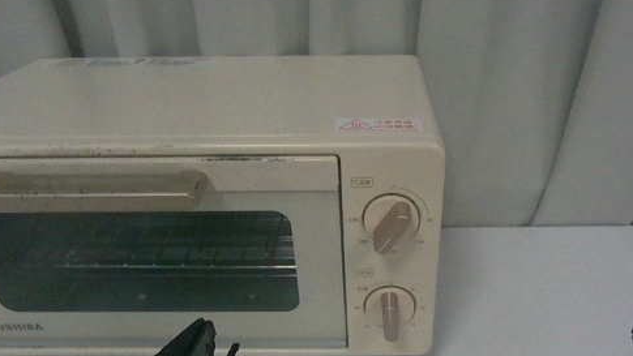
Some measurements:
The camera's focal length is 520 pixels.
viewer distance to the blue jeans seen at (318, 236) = Not in frame
oven pixel = (193, 206)
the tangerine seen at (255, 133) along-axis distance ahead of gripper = Not in frame
